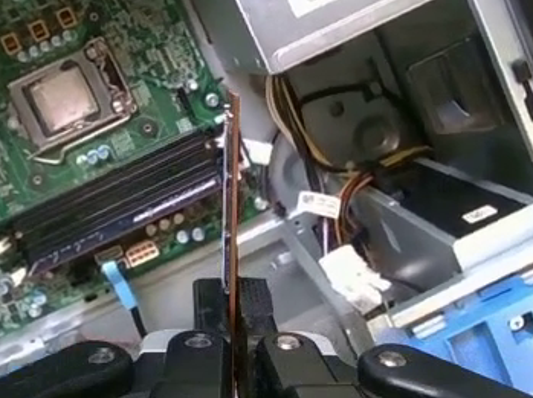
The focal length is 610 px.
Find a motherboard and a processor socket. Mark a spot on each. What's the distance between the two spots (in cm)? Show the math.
Motherboard: at (2, 105), depth ~ 36.9 cm
Processor socket: at (77, 98), depth ~ 36.5 cm
Offset in the image plane ~ 4.7 cm
Depth offset = 36.9 - 36.5 = 0.4 cm
Total distance = sqrt(offset in the image plane**2 + depth offset**2) = sqrt(4.7**2 + 0.4**2) = 4.7 cm
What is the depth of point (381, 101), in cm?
38.9
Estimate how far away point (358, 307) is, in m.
0.26
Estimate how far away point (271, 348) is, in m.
0.12
